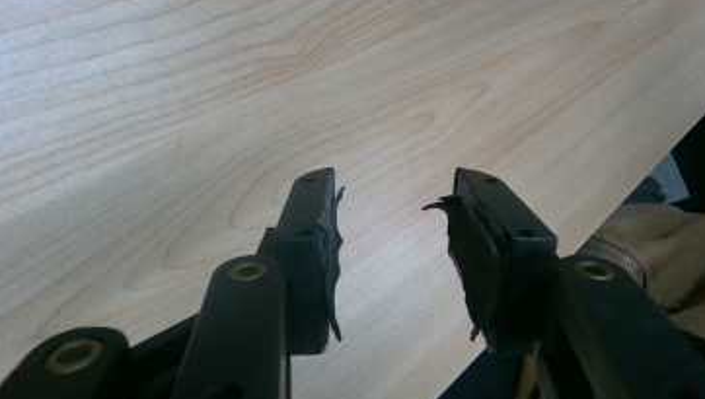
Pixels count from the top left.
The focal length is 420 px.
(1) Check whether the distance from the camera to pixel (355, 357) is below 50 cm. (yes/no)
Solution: yes
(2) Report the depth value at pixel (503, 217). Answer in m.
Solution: Maybe 0.084 m.
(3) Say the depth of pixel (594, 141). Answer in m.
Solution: It's about 0.301 m away.
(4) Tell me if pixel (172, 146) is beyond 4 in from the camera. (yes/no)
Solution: yes
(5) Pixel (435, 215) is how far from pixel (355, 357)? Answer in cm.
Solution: Straight line: 8.5 cm.
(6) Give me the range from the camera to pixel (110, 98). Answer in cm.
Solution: Pixel (110, 98) sits about 16.6 cm away.
